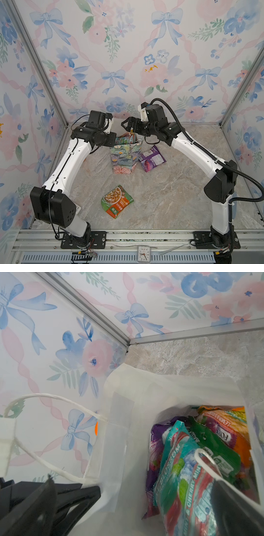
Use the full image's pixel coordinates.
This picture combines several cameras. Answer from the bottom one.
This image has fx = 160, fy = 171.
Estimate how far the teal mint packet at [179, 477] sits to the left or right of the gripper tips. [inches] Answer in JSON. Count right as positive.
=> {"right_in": 2.1}
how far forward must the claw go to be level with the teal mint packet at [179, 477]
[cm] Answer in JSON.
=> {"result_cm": 7.0}
